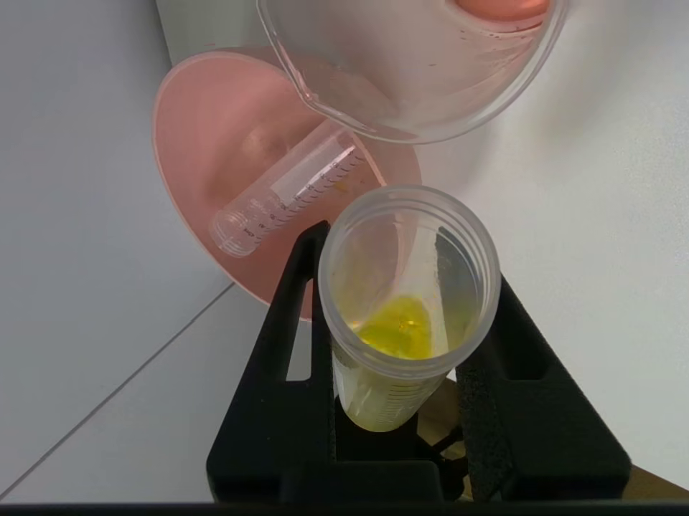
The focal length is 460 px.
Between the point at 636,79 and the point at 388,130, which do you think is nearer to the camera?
the point at 388,130

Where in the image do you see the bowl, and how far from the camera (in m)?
(209,142), 0.263 m

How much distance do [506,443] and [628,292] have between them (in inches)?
8.35

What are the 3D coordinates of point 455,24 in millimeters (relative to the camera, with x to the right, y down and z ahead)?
(48, -101, 198)

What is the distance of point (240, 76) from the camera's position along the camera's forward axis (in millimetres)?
225

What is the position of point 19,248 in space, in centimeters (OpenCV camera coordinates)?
(-18.7, -0.6, 26.6)

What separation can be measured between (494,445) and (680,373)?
0.791 ft

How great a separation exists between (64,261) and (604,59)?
0.31 meters

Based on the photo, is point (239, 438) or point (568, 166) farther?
point (568, 166)

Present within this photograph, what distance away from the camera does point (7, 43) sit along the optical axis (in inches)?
8.94

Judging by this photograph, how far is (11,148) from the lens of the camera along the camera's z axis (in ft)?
0.80

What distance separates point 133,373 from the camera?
14.72 inches

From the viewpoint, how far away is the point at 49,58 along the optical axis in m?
0.25

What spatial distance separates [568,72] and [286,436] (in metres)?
0.19

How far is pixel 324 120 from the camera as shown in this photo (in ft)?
0.88

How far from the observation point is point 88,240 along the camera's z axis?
302mm

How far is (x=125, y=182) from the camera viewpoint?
31.1 centimetres

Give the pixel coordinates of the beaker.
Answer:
(410,72)

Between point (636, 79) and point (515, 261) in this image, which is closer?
point (636, 79)
